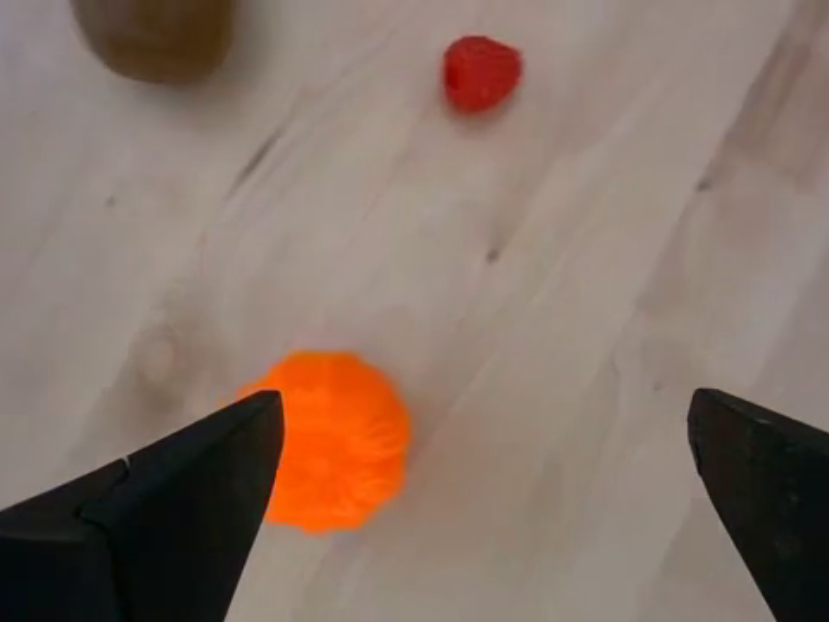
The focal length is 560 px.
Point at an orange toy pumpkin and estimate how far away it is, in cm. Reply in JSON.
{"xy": [348, 422], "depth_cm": 14.7}
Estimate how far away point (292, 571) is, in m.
0.180
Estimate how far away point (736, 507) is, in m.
0.081
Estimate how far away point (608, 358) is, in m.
0.185
